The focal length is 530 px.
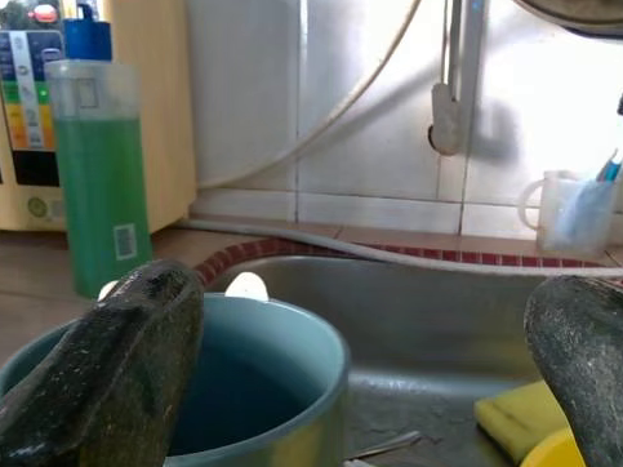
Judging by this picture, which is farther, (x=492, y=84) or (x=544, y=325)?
(x=492, y=84)

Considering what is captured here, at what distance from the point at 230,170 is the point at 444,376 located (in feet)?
1.100

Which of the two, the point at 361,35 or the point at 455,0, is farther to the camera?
the point at 361,35

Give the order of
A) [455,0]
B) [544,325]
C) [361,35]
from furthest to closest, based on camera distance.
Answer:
[361,35]
[455,0]
[544,325]

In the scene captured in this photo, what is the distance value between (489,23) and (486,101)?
0.076 metres

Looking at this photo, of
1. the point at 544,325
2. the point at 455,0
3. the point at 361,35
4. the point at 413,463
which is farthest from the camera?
the point at 361,35

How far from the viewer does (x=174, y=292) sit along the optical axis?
89 mm

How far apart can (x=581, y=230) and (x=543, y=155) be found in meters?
0.096

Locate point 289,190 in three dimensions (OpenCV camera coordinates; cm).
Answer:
(-2.5, -5.1, 61.5)

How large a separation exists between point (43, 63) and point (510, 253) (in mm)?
463

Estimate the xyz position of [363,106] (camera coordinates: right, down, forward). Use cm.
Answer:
(5.7, -14.0, 57.4)

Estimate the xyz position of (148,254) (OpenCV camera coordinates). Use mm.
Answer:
(-129, 17, 418)

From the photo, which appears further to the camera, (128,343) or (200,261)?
(200,261)

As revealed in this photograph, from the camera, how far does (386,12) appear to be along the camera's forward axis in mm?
544

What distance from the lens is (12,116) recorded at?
1.533 feet

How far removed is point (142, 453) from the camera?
72mm

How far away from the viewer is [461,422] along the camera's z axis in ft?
1.648

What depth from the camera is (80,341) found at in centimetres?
6.9

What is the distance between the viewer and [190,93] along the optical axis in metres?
0.579

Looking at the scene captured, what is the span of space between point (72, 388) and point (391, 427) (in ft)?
1.576

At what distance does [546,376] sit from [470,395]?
468 mm

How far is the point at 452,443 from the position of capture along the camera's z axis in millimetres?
477

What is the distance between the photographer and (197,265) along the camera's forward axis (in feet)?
1.564
